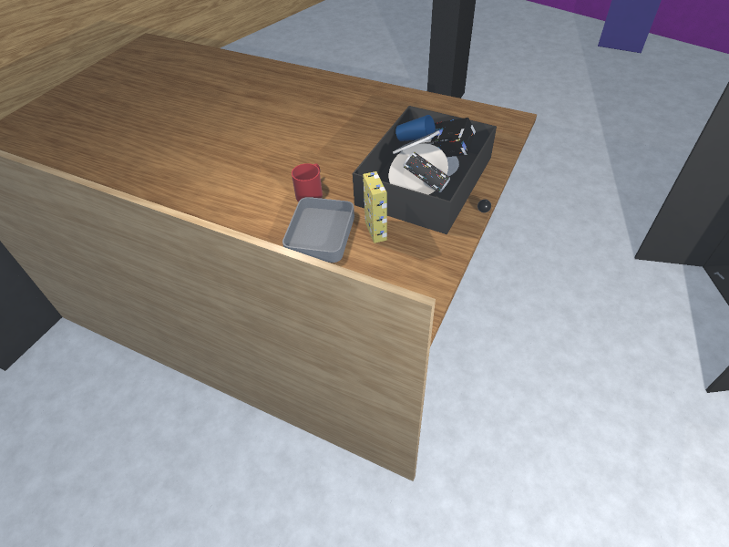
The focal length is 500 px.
### What's the depth of the mug at <308, 186> in this frame? [feet]
5

### Where along the depth axis is the spot at pixel <292, 221>, counting from the camera? [feet]
5

### What depth would a depth sensor at the camera report for the spot at pixel <585, 437>? [feet]
6

### Distance from camera to the tray at <320, 228>: does it exceed 2.1 feet? (Y/N)
Y

### Report the depth value at the spot at pixel <449, 142>. [feet]
5

